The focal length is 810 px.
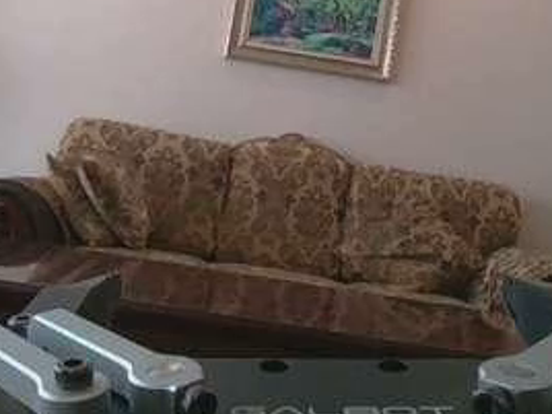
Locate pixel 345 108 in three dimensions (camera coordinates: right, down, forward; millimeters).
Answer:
(324, -469, 3770)

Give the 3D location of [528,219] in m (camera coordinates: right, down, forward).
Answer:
(1.170, 0.051, 3.778)

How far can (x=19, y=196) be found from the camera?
2862 mm

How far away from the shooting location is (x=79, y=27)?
3.738m

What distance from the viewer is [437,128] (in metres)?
3.773

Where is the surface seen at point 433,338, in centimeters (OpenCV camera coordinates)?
(34.7, 28.5, 182.5)

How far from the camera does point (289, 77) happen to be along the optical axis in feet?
12.347

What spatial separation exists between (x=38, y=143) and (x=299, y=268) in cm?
134.9

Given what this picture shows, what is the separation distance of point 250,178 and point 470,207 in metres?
0.951

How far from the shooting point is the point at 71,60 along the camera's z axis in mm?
3742

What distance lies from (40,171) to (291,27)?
1349 mm

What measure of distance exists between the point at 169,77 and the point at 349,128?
2.870 ft

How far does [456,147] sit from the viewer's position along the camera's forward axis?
3775mm

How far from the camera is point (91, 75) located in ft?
12.289

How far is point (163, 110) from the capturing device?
3756mm

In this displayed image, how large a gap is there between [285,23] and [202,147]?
746 mm

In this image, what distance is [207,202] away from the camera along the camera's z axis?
3462mm

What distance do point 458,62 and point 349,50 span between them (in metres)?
0.521
